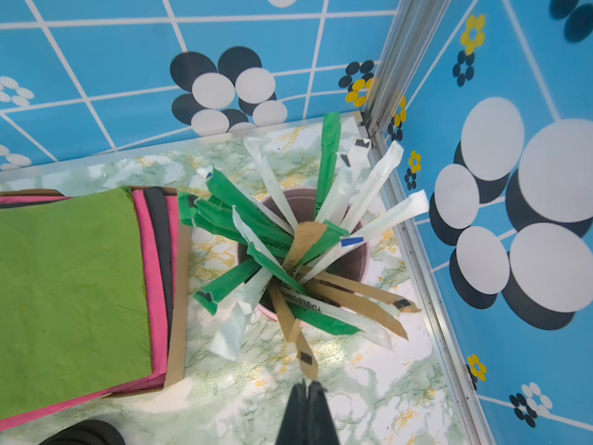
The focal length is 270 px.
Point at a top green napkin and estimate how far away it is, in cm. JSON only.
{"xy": [35, 318], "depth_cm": 27.3}
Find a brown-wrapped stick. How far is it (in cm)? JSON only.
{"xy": [356, 303], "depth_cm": 17.6}
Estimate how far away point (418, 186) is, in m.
0.427
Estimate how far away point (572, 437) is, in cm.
26.3
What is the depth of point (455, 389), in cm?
35.5
